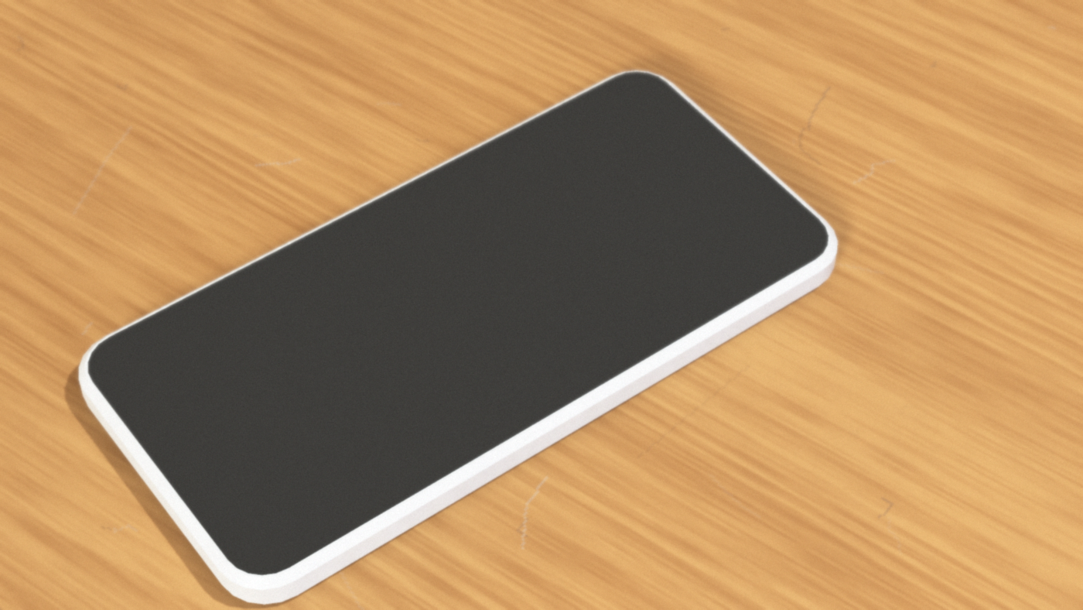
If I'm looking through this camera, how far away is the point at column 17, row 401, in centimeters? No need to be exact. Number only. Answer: 42
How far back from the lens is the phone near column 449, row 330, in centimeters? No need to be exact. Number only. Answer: 42
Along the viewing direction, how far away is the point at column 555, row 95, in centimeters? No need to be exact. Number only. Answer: 48
